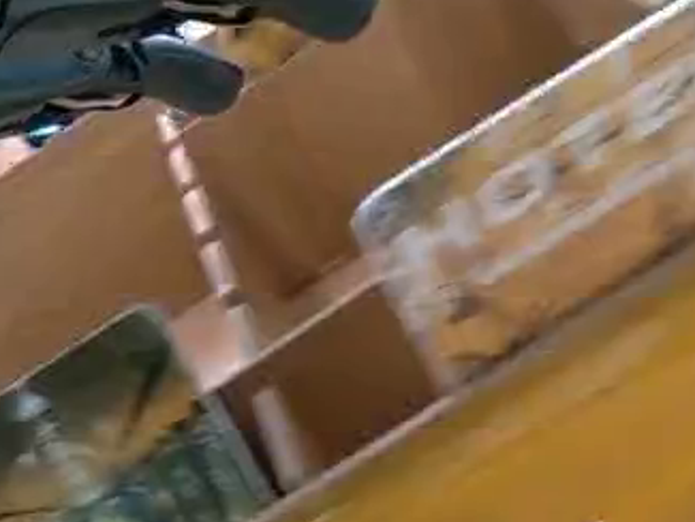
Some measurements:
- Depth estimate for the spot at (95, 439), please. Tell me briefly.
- The spot at (95, 439) sits about 156 millimeters away.
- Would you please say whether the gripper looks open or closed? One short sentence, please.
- The gripper looks open, with a gap between its dark fingers.
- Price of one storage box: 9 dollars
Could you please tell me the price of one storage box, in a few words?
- 9 dollars
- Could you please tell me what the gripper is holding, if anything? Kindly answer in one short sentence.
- The gripper does not appear to be holding anything.
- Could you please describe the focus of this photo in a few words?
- Blurry, with visible motion blur.
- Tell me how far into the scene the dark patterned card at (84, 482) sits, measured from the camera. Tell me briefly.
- It's roughly 157 millimeters from the lens.
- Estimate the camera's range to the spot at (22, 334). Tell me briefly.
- Estimated at 297 millimeters.
